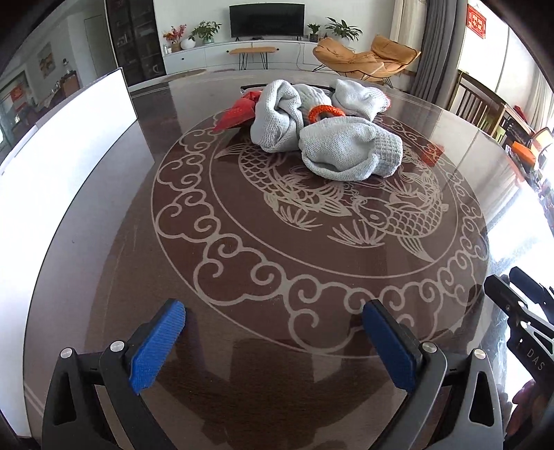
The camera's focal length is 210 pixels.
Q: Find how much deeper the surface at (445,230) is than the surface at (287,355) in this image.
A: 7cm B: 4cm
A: B
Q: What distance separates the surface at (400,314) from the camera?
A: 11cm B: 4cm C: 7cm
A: A
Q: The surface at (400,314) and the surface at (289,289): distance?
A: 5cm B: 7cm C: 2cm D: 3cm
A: B
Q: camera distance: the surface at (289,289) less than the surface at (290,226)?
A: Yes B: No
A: A
